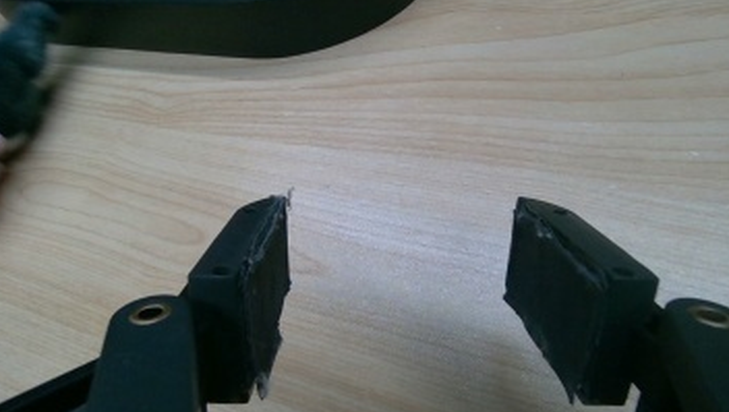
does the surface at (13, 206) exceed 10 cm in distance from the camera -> yes
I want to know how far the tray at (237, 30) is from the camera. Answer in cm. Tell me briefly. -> Maybe 20 cm.
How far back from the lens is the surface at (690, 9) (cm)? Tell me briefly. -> 18 cm or so.
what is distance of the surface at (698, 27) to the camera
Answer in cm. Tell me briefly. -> That's 17 cm.
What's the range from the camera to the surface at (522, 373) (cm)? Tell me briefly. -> Its depth is about 12 cm.
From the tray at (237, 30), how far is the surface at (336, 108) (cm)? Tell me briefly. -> It's about 6 cm.
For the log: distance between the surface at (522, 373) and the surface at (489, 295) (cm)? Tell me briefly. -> Just about 2 cm.
